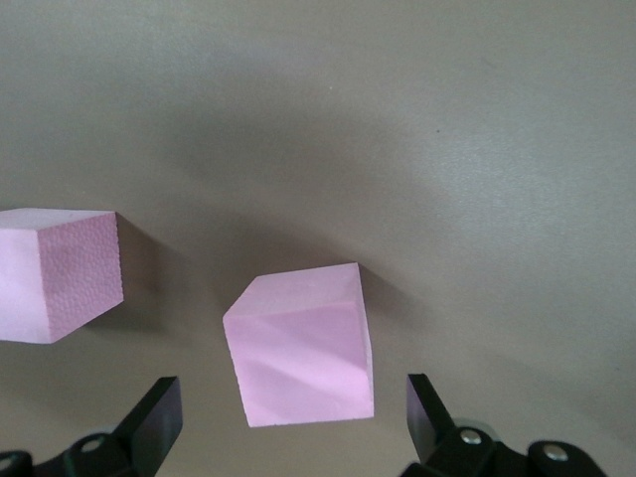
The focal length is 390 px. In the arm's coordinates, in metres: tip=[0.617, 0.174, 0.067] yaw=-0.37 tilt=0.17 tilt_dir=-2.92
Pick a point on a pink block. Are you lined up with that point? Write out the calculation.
Pink block: at (302, 346)
Where the gripper would land: (297, 372)
Offset right in the image ≈ 0.003 m
Offset up in the image ≈ 0.013 m
Image right, in the arm's axes = (cos(yaw), sin(yaw)) = (cos(-0.37), sin(-0.37)) = (0.932, -0.362)
Image up, in the arm's axes = (-sin(yaw), cos(yaw)) = (0.362, 0.932)
Move = offset right · image right + offset up · image up = 0.003 · (0.932, -0.362) + 0.013 · (0.362, 0.932) = (0.008, 0.011) m
Goal = tip + move = (0.617, 0.174) + (0.008, 0.011) = (0.625, 0.185) m
Length of the move = √(0.008² + 0.011²) = 0.014 m
Lined up (within 0.02 m)? 0.014 < 0.02, so yes
